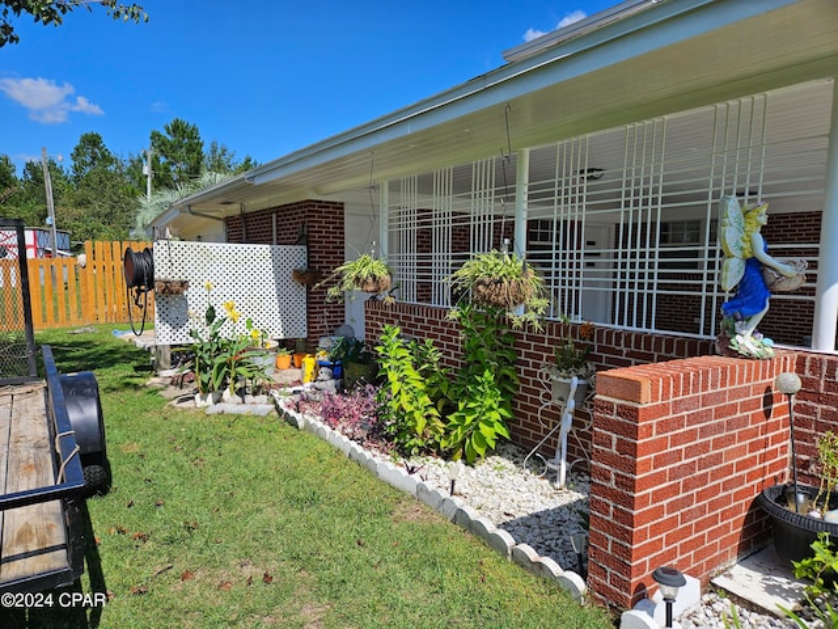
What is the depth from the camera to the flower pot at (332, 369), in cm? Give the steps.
Edges: (318, 368), (343, 371)
Actual size across the view ≈ 34.4 cm
Size in the image = √((343 - 318)² + (371 - 368)²) = 25 px
Focal length ≈ 500 px
Depth = focal length × actual size / size in the image = 500 × 34.4 / 25 = 688.0 cm
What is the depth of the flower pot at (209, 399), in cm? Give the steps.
Edges: (194, 400), (222, 398)
Actual size across the view ≈ 34.3 cm
Size in the image = √((222 - 194)² + (400 - 398)²) = 28 px
Depth = focal length × actual size / size in the image = 500 × 34.3 / 28 = 612.5 cm
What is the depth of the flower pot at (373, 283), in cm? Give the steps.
Edges: (358, 288), (392, 283)
Actual size across the view ≈ 35.7 cm
Size in the image = √((392 - 358)² + (288 - 283)²) = 34 px
Depth = focal length × actual size / size in the image = 500 × 35.7 / 34 = 525.0 cm
